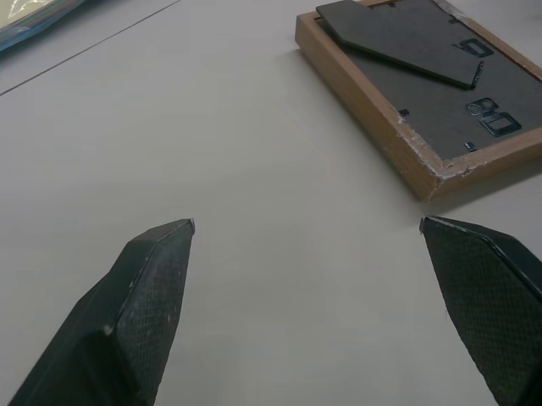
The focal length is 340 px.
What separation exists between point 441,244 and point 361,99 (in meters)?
0.14

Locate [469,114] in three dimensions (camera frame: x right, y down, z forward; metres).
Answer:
(0.117, -0.053, 0.195)

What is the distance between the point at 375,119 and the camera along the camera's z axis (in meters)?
0.20

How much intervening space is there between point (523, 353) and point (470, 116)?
17.0 cm

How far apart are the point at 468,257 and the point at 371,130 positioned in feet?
0.46

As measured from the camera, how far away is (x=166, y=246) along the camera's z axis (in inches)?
3.10

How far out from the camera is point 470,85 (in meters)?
0.21

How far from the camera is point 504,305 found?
6.7 cm

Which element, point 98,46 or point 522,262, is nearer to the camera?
point 522,262

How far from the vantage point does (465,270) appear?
79 millimetres

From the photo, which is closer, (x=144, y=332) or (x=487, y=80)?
(x=144, y=332)

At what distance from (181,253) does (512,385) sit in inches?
3.10

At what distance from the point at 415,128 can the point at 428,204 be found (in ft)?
0.14

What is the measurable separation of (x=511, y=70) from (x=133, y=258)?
26.1cm

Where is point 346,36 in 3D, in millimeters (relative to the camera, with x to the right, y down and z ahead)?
(51, -113, 222)

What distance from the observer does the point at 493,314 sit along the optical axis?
0.07m

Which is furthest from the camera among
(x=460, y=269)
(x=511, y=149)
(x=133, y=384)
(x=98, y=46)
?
(x=98, y=46)

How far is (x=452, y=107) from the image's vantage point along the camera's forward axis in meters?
0.20

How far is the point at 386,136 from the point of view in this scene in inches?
7.56

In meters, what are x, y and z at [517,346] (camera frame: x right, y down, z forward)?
(0.047, 0.027, 0.063)

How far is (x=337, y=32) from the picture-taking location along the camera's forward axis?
22.5 centimetres

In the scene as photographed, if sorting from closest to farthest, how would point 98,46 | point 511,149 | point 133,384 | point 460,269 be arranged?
point 133,384 < point 460,269 < point 511,149 < point 98,46

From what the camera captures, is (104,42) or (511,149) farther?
(104,42)
